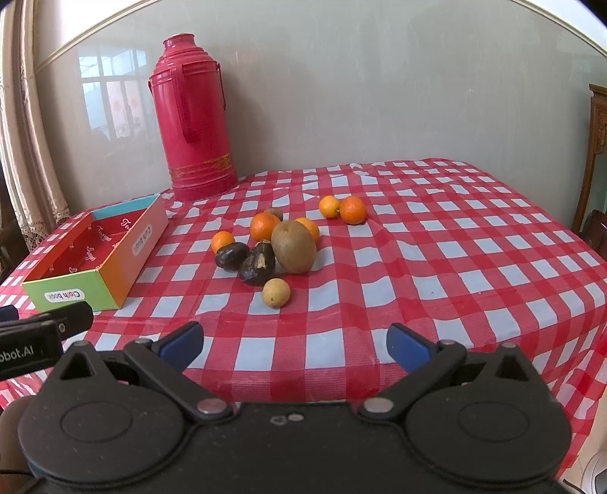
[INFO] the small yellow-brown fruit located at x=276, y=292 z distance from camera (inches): 9.8
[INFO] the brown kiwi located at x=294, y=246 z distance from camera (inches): 10.7
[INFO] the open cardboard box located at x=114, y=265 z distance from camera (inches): 10.9
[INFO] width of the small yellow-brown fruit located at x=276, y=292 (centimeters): 2.6
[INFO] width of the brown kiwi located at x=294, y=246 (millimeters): 45
